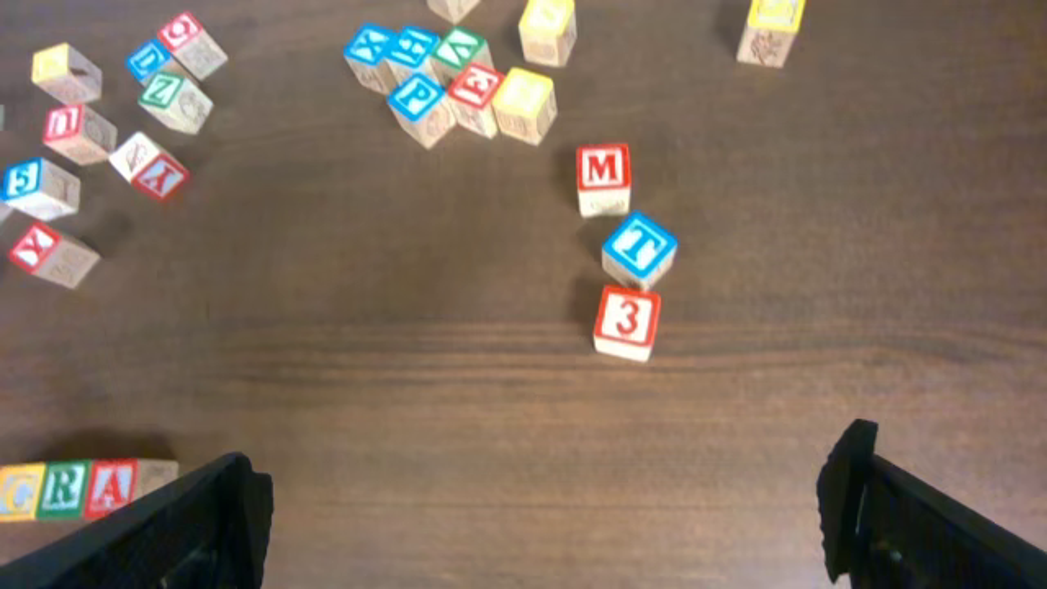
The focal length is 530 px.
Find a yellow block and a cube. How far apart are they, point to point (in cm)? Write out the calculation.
Yellow block: at (30, 472), depth ≈ 30.4 cm
Cube: at (630, 308), depth ≈ 28.3 cm
Difference across the image ≈ 35.5 cm
Depth difference = 30.4 - 28.3 = 2.1 cm
Total distance = sqrt(difference across the image^2 + depth difference^2) = sqrt(35.5^2 + 2.1^2) = 35.6 cm
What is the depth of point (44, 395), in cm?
35.5
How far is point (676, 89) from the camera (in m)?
0.359
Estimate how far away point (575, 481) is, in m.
0.287
